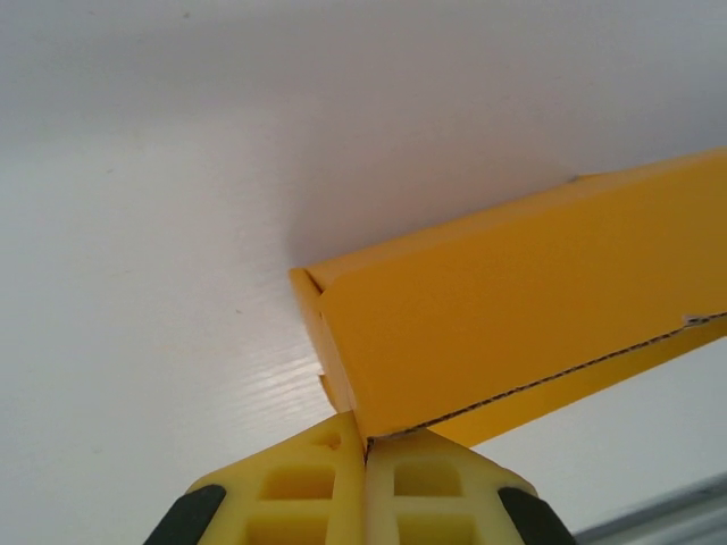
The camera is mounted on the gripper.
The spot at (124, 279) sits 20 centimetres from the camera.
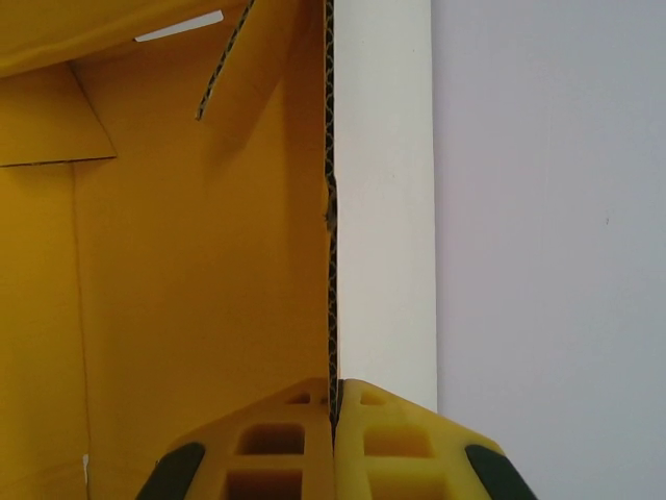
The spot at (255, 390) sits 13 centimetres from the camera.
